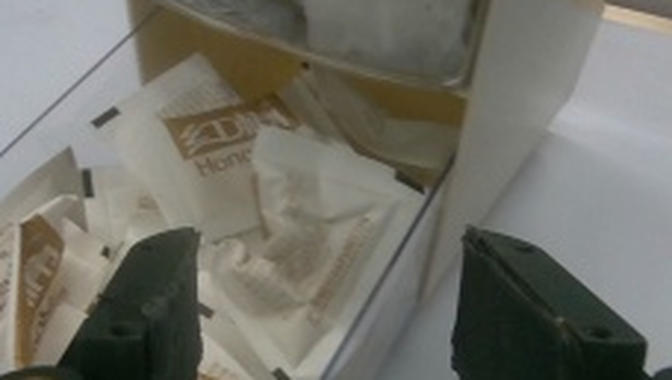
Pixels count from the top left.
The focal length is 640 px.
how far past the spot at (449, 22) is the spot at (417, 157), depth-wise
Tell me briefly.
=> Approximately 2 inches.
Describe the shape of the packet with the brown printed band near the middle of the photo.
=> It is a flat, roughly rectangular packet.
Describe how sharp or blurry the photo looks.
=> somewhat blurry and low resolution
How much distance separates the camera from the sachet located at (198, 145)? Tell me briefly.
=> It's roughly 8 inches from the lens.
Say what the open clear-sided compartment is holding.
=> white and brown paper packets
Report the depth value at the spot at (352, 190). Tell me briefly.
=> Somewhere near 7 inches.
